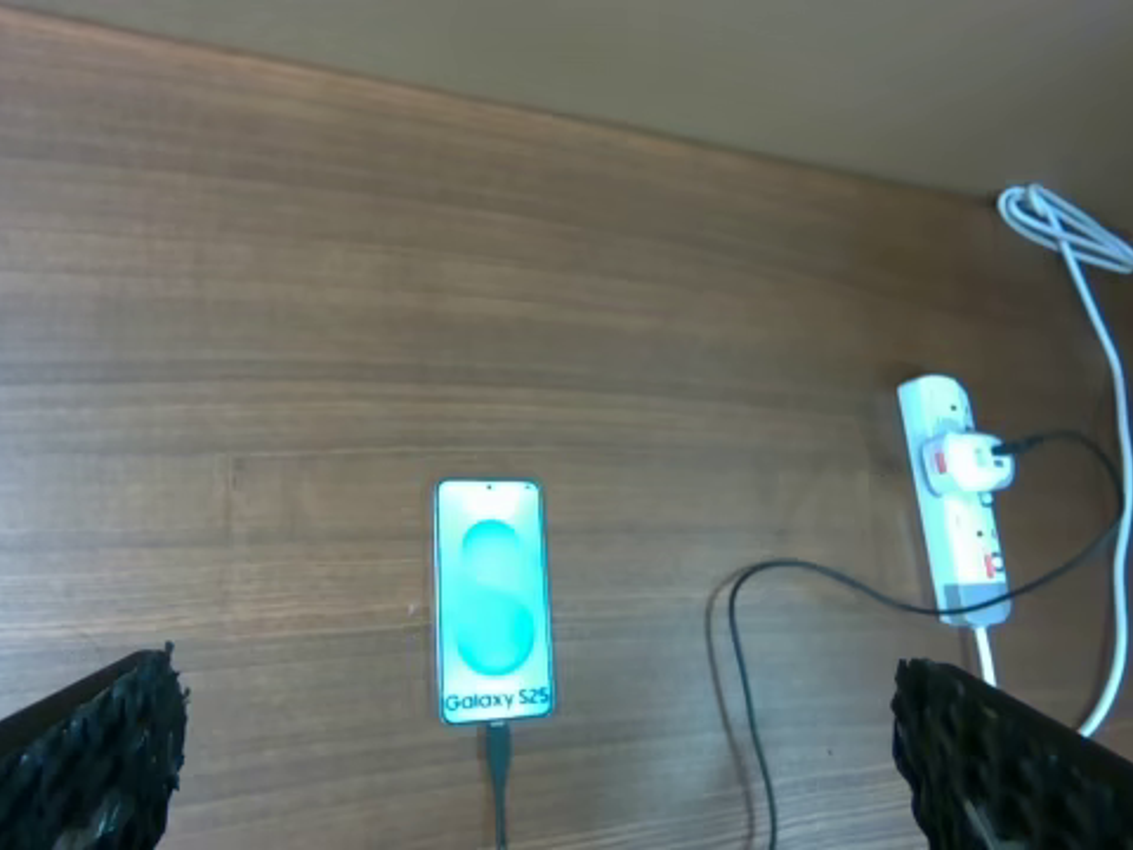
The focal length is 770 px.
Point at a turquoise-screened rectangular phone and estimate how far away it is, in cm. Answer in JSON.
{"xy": [496, 685], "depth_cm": 45.9}
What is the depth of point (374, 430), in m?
0.482
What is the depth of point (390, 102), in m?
0.555
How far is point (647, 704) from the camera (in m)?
0.498
